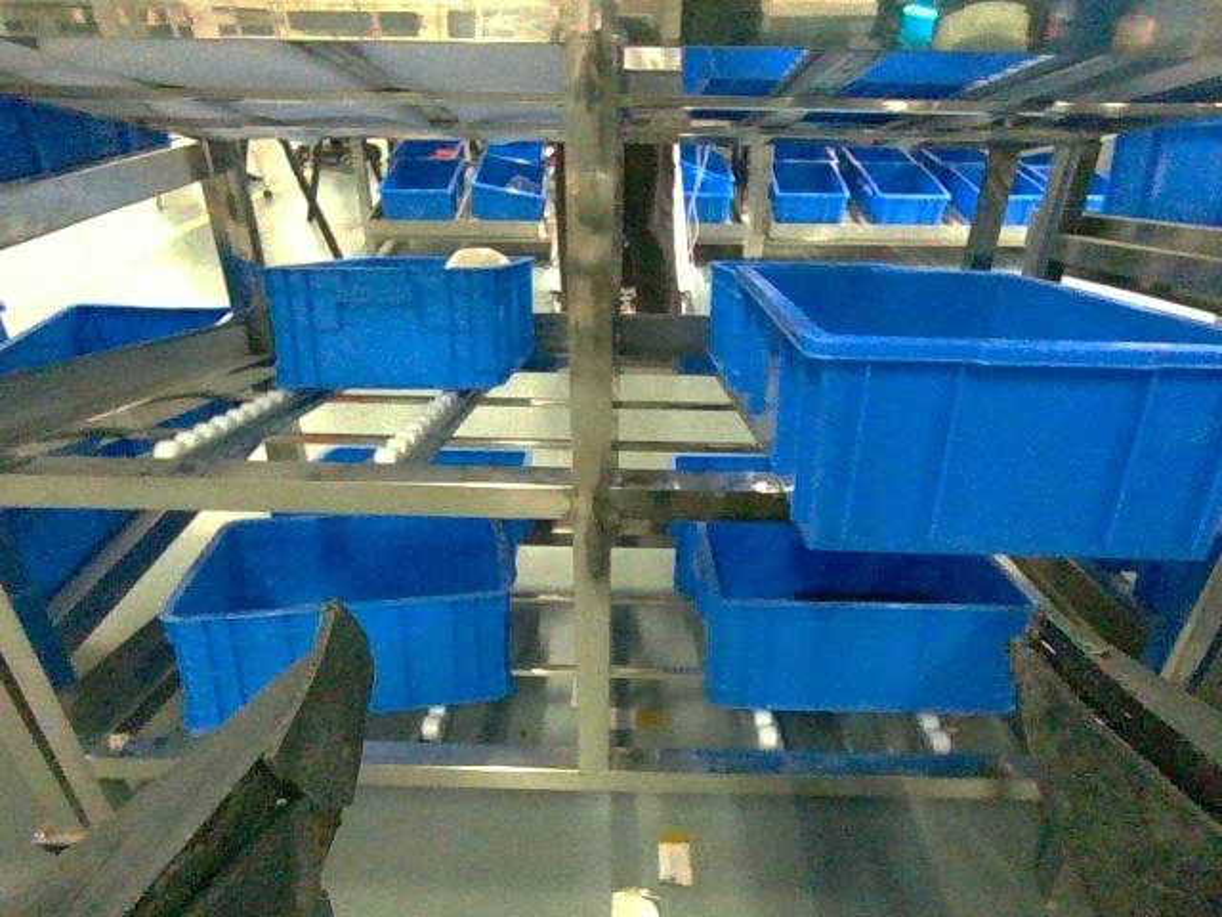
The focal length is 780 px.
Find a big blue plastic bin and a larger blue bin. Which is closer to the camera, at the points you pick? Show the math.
Big blue plastic bin: at (825, 631), depth: about 99.7 cm
Larger blue bin: at (948, 411), depth: about 54.9 cm
Comparison: 54.9 < 99.7
Closer to the camera: larger blue bin
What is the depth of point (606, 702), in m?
0.894
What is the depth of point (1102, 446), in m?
0.560
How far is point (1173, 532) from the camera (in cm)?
59.4
